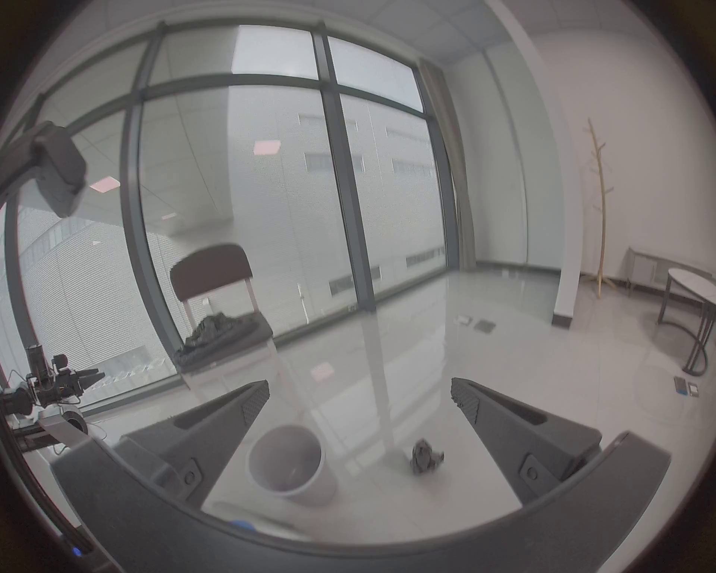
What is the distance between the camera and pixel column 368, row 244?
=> The depth is 1.71 m.
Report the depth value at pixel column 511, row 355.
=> Close to 0.85 m.
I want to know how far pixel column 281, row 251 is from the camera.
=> It's about 1.32 m away.
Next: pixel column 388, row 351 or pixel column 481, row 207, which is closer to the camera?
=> Pixel column 388, row 351 is closer.
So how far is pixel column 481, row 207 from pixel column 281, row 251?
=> Approximately 2.39 m.
